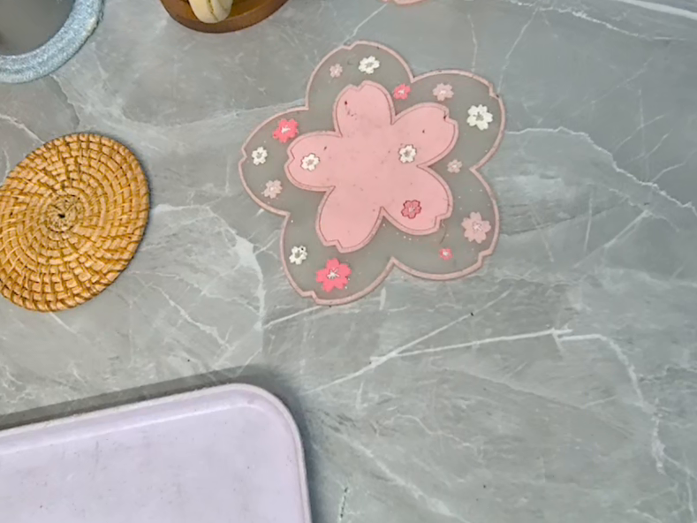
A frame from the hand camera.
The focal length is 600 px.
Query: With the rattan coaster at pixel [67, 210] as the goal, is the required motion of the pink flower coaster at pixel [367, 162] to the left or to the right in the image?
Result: left
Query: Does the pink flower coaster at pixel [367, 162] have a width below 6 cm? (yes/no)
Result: no
